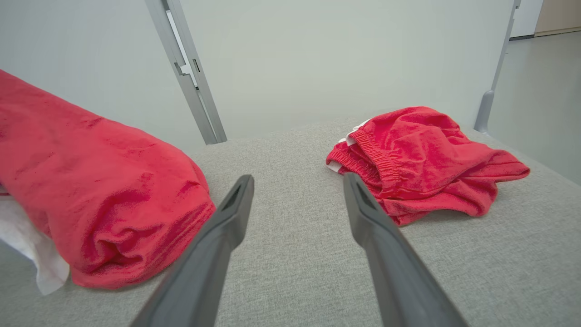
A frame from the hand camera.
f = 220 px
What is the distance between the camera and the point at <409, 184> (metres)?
0.213 m
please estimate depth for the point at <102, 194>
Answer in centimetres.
20.0 cm
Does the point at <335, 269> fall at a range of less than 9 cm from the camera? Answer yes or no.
No
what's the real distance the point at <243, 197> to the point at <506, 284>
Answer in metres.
0.209 m
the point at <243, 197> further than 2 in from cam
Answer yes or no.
Yes
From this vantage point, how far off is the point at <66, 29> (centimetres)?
54.2 cm
